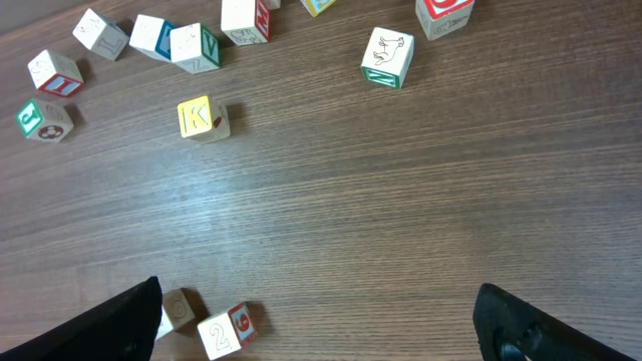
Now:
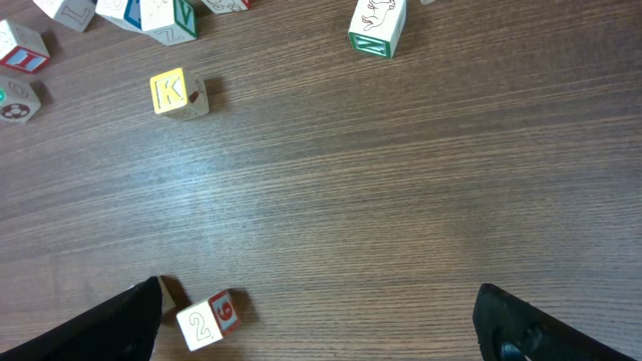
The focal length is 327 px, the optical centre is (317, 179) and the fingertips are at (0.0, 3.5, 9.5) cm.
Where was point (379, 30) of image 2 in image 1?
[389, 65]
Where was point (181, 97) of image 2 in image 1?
[205, 122]
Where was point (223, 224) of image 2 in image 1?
[241, 239]
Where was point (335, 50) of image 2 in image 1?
[348, 80]
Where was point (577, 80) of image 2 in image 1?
[572, 111]
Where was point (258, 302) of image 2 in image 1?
[273, 315]
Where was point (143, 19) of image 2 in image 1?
[173, 51]
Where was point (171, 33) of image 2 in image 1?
[197, 64]
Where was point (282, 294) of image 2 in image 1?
[296, 307]
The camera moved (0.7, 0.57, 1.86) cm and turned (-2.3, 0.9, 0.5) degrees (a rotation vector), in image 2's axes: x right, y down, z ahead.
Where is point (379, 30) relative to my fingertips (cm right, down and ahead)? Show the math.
Same point in image 1: (389, 65)
Lens distortion: small
Without the rotation = (389, 65) rotated by (2.3, -0.9, -0.5) degrees = (384, 50)
Shift in y = 50 - 30 = 20 px
Pixels from centre = 50 - 179 = -129 px
Depth = (focal length * move down - pixels from centre * move ahead) / shift = (327 * 0.57 - (-129) * 1.86) / 20 = (186.39 - (-239.94)) / 20 = 426.33 / 20 = 21.3 cm
Right of the camera = (x - centre x) * depth / focal length = (379 - 317) * 21.3 / 327 = 4.0 cm
Down from the camera = (y - centre y) * depth / focal length = (30 - 179) * 21.3 / 327 = -9.7 cm
From the fingertips = (right, down, depth) - fingertips = (4.0, -9.7, 21.3) - (0.0, 3.5, 9.5) = (4.0, -13.2, 11.8) cm
Is that point where the fingertips would close? no
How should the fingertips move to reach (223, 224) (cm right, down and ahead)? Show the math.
Same point in image 1: (241, 239)
Lens distortion: small
Without the rotation = (241, 239) rotated by (2.3, -0.9, -0.5) degrees = (237, 226)
Shift in x = 237 - 223 = 14 px
Pixels from centre = 237 - 317 = -80 px
Depth = (focal length * move right - pixels from centre * move ahead) / shift = (327 * 0.7 - (-80) * 1.86) / 14 = (228.9 - (-148.8)) / 14 = 377.7 / 14 = 27.0 cm
Right of the camera = (x - centre x) * depth / focal length = (223 - 317) * 27.0 / 327 = -7.8 cm
Down from the camera = (y - centre y) * depth / focal length = (224 - 179) * 27.0 / 327 = 3.7 cm
From the fingertips = (right, down, depth) - fingertips = (-7.8, 3.7, 27.0) - (0.0, 3.5, 9.5) = (-7.8, 0.2, 17.5) cm
Is that point where the fingertips would close? no
